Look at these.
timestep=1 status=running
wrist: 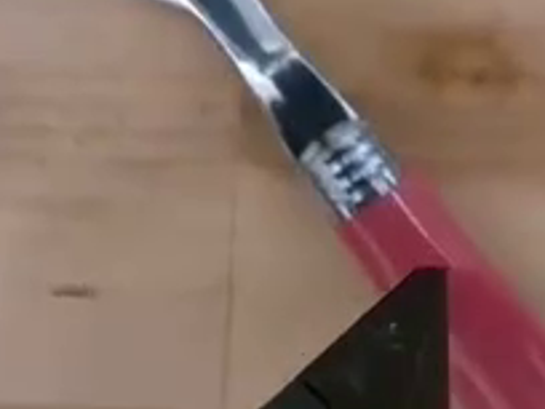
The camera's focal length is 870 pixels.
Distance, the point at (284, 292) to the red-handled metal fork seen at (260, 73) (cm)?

3.4 centimetres

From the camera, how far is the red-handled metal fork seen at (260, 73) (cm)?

11.8 centimetres

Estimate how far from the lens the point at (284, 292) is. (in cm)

13.2 centimetres

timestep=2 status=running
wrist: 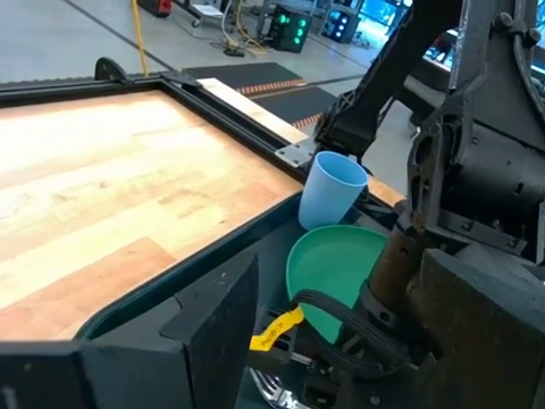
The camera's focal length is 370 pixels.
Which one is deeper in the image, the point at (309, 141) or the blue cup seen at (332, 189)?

The point at (309, 141)

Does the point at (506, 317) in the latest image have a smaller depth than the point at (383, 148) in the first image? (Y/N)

Y

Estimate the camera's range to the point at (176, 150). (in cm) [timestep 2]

59.8 centimetres

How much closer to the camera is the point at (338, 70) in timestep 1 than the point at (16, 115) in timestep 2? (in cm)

41.8 centimetres

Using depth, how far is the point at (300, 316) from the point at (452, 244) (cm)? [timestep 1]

2.7 centimetres

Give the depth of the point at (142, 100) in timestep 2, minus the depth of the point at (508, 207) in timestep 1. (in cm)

56.5 centimetres

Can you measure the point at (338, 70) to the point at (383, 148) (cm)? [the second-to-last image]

1.3 centimetres

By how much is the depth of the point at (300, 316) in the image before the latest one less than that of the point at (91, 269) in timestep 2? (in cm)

24.9 centimetres

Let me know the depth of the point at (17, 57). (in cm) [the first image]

12.7 centimetres

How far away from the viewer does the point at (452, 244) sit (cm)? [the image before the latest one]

11.8 centimetres

